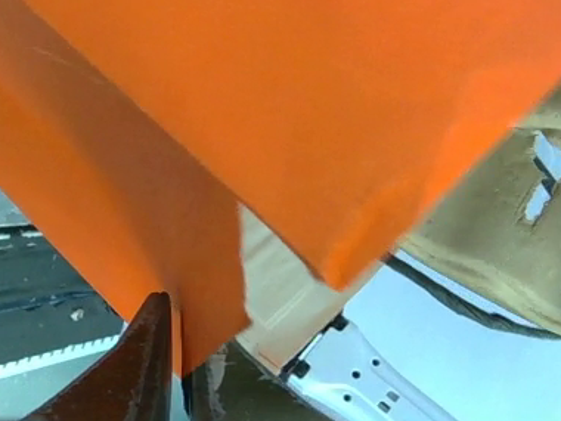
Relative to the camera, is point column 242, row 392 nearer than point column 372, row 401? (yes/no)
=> yes
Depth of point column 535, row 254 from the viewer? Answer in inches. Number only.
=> 7.8
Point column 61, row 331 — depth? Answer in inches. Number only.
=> 19.1
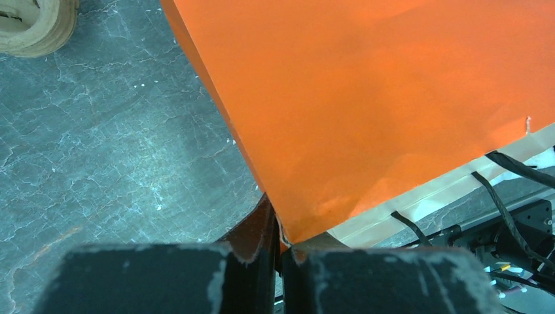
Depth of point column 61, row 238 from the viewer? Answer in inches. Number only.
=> 11.4
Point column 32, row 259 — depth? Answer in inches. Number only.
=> 11.3
